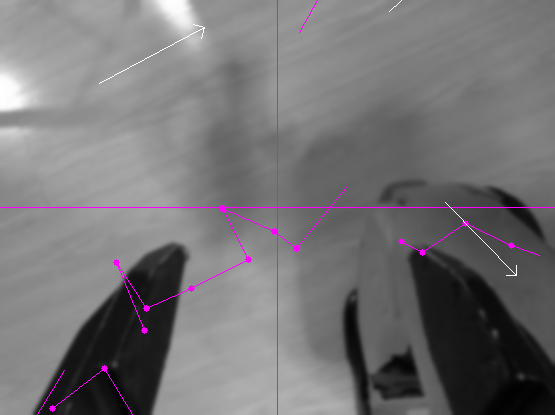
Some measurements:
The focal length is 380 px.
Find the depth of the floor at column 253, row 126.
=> approximately 47.5 centimeters
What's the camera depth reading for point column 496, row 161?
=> approximately 45.4 centimeters
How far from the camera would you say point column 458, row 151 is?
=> approximately 45.7 centimeters
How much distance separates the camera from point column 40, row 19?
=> approximately 50.8 centimeters
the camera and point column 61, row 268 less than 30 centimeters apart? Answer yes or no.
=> no
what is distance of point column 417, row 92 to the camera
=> approximately 46.2 centimeters
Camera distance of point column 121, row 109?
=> approximately 49.2 centimeters
